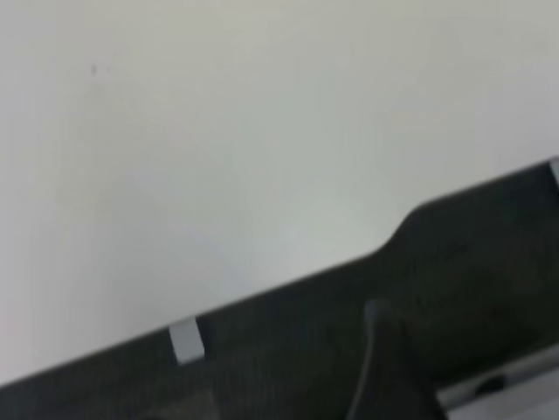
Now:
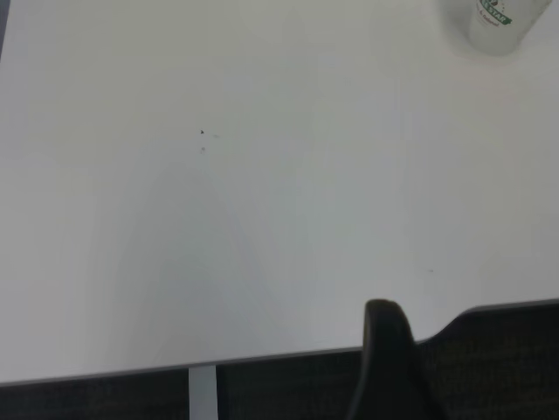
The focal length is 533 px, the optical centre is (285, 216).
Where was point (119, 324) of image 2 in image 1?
[59, 308]
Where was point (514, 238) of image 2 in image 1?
[448, 125]
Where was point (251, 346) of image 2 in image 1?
[204, 299]
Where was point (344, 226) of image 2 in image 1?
[274, 151]
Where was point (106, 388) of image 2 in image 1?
hidden
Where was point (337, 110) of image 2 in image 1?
[240, 19]
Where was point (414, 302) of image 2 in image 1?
[359, 215]
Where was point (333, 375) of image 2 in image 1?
hidden
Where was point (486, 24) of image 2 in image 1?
out of view
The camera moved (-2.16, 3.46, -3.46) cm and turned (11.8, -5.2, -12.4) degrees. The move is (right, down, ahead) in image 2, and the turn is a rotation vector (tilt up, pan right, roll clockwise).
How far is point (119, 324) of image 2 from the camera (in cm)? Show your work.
Match in image 1: (59, 308)
Lens distortion: small
With the camera's turn undone = (59, 308) rotated by (-11.8, 5.2, 12.4) degrees = (78, 373)
Parallax in y = 373 - 324 = 49 px
Pixels from centre = 373 - 216 = 157 px
Depth = (focal length × move down - pixels from centre × move ahead) / parallax = (533 × 3.46 - 157 × (-3.46)) / 49 = (1844.18 - (-543.22)) / 49 = 2387.4 / 49 = 48.7 cm
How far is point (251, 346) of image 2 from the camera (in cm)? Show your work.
Match in image 1: (204, 299)
Lens distortion: small
With the camera's turn undone = (204, 299) rotated by (-11.8, 5.2, 12.4) degrees = (221, 399)
Parallax in y = 399 - 346 = 53 px
Pixels from centre = 399 - 216 = 183 px
Depth = (focal length × move down - pixels from centre × move ahead) / parallax = (533 × 3.46 - 183 × (-3.46)) / 53 = (1844.18 - (-633.18)) / 53 = 2477.36 / 53 = 46.7 cm
